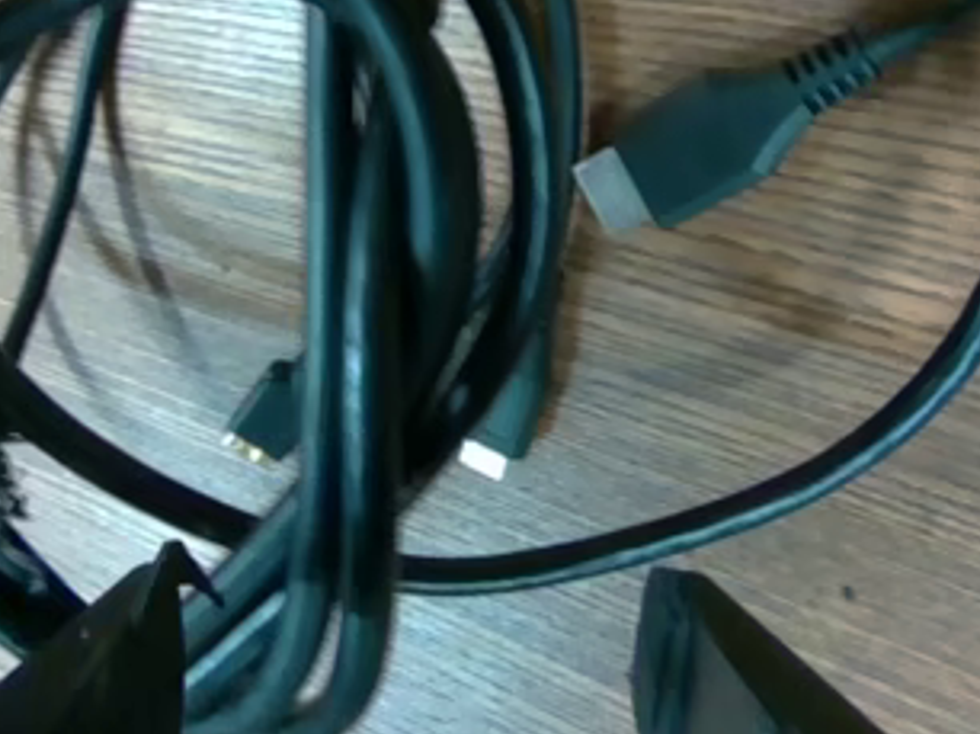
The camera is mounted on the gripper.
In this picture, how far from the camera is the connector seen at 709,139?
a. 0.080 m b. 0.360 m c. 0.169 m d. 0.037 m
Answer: c. 0.169 m
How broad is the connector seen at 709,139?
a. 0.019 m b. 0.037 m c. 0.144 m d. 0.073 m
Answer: a. 0.019 m
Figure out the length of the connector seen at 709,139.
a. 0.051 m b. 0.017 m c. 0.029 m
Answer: a. 0.051 m
